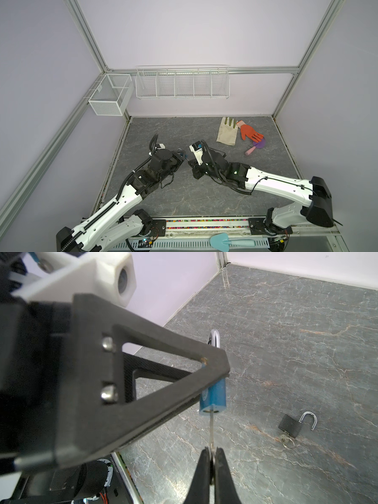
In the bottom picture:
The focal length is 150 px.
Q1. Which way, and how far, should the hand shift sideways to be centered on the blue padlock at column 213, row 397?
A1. From here, 0.3 cm right.

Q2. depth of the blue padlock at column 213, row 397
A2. I'd say 9.4 cm.

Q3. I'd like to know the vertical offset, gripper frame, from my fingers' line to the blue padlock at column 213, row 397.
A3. 3.2 cm up relative to the gripper axis.

